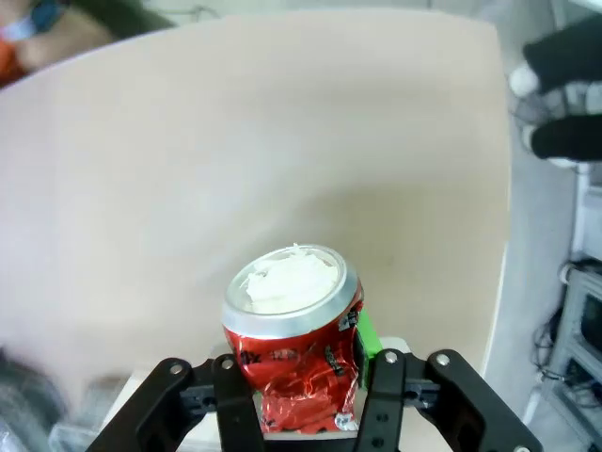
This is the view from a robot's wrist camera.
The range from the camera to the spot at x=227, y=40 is 21.0 centimeters.
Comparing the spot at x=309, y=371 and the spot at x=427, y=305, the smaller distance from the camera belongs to the spot at x=309, y=371.
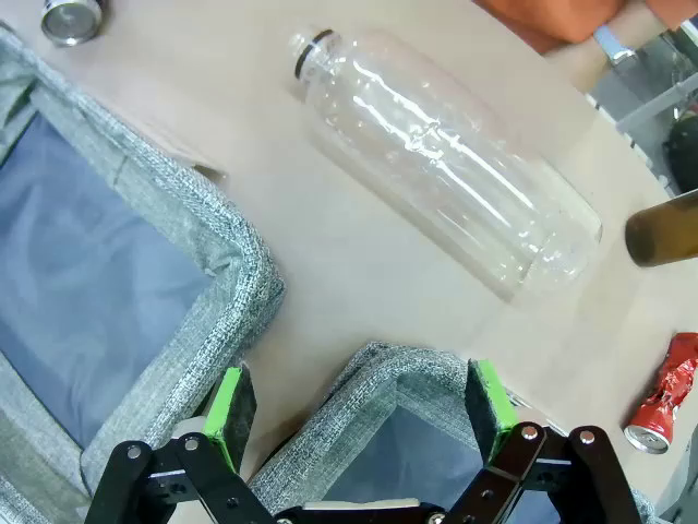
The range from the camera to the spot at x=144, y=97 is 25.7 centimeters.
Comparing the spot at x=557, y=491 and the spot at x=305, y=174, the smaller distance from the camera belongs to the spot at x=557, y=491.
